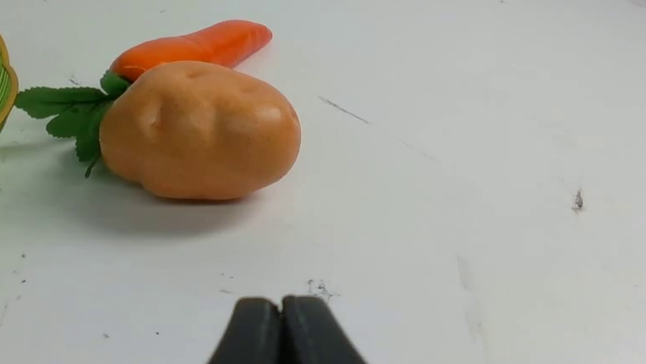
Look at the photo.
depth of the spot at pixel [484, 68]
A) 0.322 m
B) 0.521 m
B
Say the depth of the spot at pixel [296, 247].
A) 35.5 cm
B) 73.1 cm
A
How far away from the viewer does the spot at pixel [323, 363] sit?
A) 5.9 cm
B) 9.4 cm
B
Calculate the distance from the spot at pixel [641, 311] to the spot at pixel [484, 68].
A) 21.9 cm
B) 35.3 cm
A
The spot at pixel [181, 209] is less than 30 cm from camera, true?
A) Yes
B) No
B
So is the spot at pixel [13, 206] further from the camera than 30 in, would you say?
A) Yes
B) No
B
